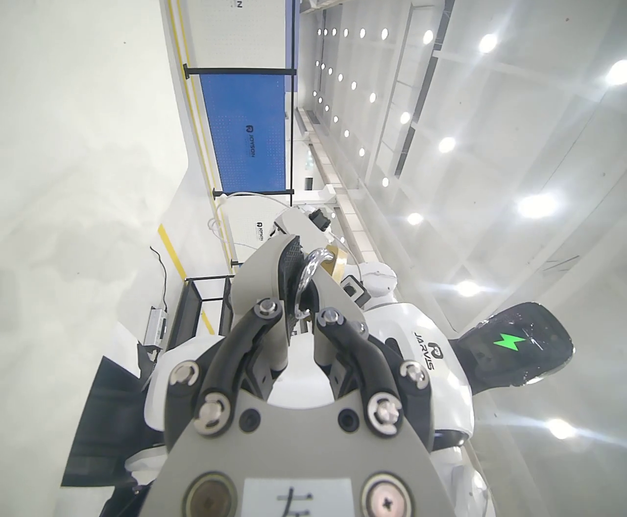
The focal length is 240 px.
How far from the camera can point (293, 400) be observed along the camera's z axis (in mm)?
429

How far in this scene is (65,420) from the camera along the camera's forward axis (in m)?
0.194

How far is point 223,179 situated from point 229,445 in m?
3.423

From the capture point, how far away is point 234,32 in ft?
6.844

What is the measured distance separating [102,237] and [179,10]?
293.1 cm

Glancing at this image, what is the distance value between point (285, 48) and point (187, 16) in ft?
3.064

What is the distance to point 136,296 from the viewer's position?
134.8cm

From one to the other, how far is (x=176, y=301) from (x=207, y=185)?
1.735 metres

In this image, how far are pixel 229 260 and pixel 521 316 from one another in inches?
156.18

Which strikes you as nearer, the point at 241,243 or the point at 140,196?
the point at 140,196

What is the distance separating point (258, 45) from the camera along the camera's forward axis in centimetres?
218.1

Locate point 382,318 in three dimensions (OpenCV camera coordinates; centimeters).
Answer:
(16.9, 13.0, 50.5)

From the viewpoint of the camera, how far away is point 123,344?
2.377 ft

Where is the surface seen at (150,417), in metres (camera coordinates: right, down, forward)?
(-0.268, 0.276, 0.385)

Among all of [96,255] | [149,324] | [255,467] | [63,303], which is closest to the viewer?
[255,467]

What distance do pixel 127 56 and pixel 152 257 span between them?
1.545 meters

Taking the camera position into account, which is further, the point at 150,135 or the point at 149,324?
the point at 149,324

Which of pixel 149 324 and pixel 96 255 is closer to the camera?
pixel 96 255

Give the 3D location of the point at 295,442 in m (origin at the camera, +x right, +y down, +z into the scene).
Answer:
(-0.002, 0.045, 0.055)

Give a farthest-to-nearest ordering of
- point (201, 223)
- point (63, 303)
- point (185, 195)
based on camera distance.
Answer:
point (201, 223)
point (185, 195)
point (63, 303)

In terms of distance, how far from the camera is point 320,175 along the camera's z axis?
7017 mm

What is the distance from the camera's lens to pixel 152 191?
38.5 centimetres

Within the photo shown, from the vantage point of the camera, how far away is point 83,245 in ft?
0.752
